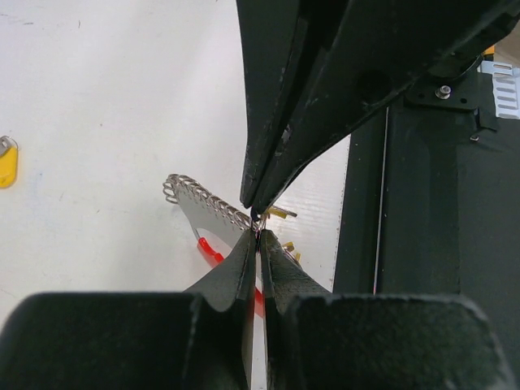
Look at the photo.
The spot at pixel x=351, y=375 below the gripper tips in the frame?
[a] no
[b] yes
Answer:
b
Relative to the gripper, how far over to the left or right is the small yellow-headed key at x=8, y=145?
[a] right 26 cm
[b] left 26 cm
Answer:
b
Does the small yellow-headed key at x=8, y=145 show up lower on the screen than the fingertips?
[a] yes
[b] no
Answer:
b
